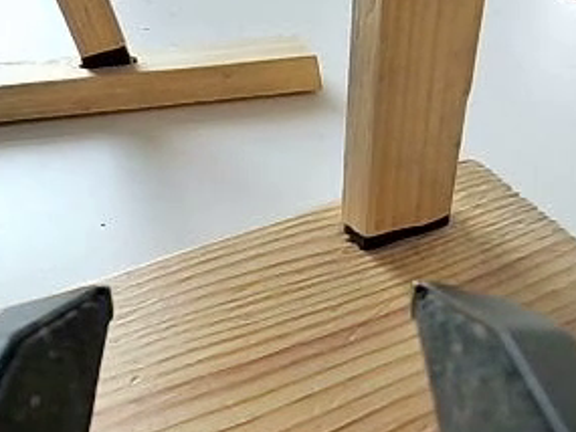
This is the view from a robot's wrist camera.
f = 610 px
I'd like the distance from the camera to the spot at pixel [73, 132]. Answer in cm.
around 30.8 cm

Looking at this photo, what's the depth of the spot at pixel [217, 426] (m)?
around 0.154 m

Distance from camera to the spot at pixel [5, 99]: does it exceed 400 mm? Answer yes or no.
no

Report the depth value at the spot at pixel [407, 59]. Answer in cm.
around 17.5 cm

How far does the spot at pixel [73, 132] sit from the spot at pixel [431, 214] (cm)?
around 19.0 cm

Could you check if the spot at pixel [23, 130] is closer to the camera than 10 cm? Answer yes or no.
no

